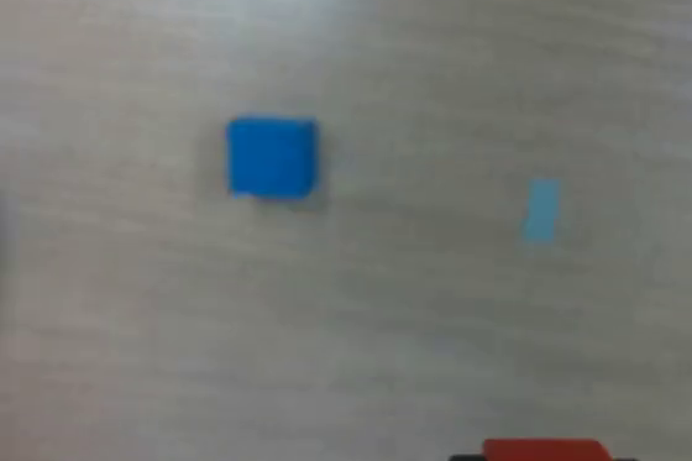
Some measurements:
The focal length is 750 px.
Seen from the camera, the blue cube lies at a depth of 0.250 meters.
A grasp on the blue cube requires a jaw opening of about 0.033 meters.
